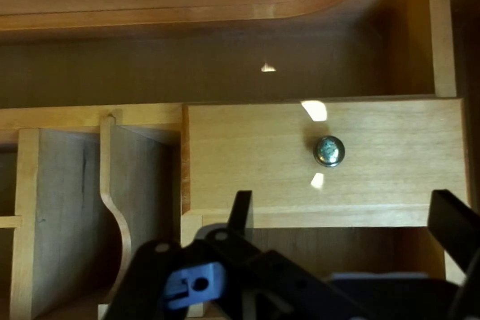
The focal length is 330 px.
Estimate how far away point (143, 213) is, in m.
0.32
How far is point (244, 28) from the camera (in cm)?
42.0
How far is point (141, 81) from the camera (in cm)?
43.4
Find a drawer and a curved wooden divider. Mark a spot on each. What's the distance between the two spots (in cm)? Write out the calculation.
Drawer: pixel (256, 163), depth: about 25.4 cm
Curved wooden divider: pixel (105, 176), depth: about 26.9 cm
Gap in the image plane: about 12.5 cm
Depth gap = 26.9 - 25.4 = 1.5 cm
Total distance = sqrt(gap in the image plane^2 + depth gap^2) = sqrt(12.5^2 + 1.5^2) = 12.6 cm
